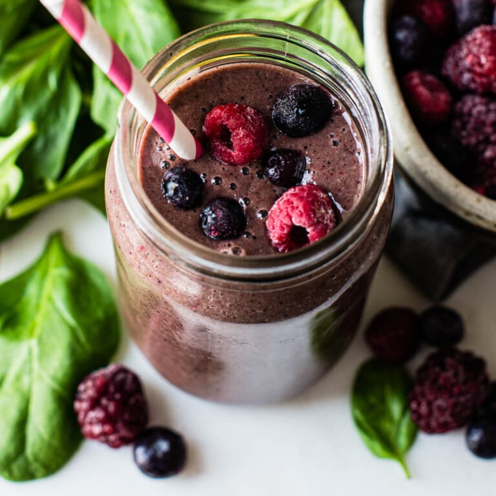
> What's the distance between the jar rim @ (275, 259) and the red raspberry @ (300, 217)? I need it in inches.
0.7 inches
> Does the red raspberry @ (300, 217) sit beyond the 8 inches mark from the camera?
yes
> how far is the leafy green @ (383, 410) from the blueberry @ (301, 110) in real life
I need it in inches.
4.8 inches
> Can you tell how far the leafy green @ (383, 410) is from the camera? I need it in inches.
14.6 inches
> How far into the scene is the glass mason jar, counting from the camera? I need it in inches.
11.4 inches
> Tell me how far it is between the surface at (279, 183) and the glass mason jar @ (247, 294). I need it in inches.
1.3 inches
